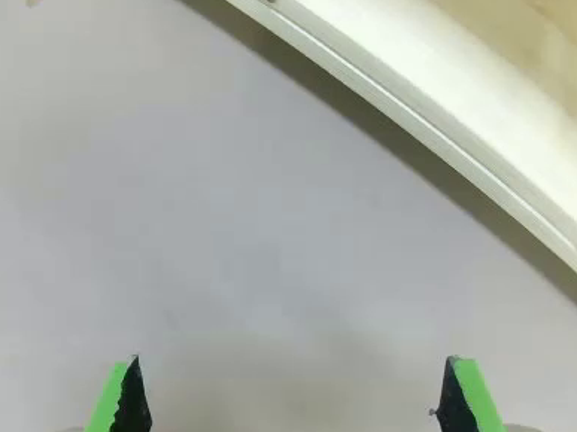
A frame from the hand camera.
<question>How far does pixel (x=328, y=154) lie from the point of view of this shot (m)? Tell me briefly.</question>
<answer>About 0.269 m from the camera.</answer>
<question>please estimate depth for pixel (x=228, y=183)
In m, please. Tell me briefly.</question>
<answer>Looks like 0.259 m.</answer>
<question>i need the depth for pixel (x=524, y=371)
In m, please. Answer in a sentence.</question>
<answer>That's 0.265 m.</answer>
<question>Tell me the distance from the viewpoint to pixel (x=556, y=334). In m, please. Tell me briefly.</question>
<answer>Maybe 0.271 m.</answer>
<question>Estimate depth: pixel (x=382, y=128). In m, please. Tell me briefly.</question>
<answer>Depth: 0.275 m.</answer>
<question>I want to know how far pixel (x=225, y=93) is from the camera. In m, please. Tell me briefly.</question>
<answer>Around 0.267 m.</answer>
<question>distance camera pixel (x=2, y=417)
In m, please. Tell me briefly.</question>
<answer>Approximately 0.224 m.</answer>
